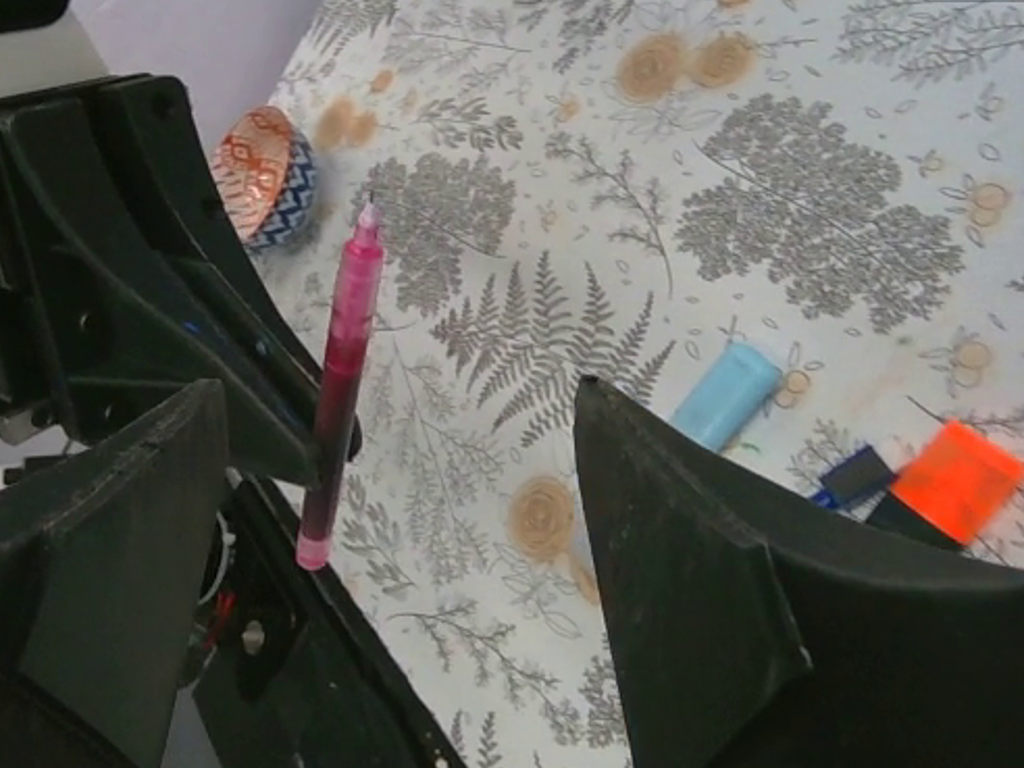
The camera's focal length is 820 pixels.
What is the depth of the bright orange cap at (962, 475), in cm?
25.9
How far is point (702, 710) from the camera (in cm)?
8.3
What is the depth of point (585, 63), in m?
0.463
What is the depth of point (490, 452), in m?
0.427
